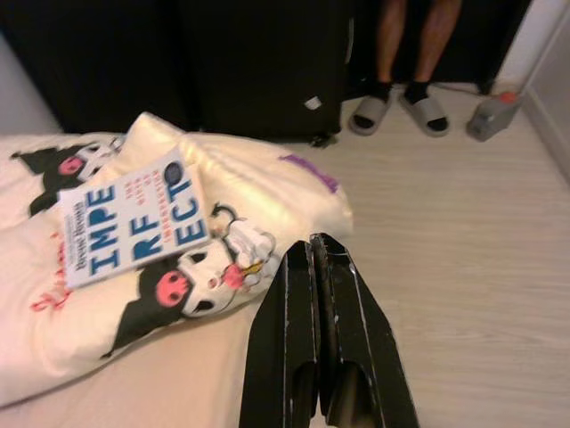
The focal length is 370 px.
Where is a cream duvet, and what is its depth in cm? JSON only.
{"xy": [267, 186], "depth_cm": 49.8}
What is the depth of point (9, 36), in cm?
94.8
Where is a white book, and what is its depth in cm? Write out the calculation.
Location: (128, 230)
Opposite edges: (63, 241), (196, 193)
Size in the image = √((196 − 63)² + (241 − 193)²) = 141 px
Physical size ≈ 18.5 cm
Depth = focal length × physical size / size in the image = 370 × 18.5 / 141 = 48.5 cm
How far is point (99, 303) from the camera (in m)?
0.41
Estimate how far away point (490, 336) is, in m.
0.84
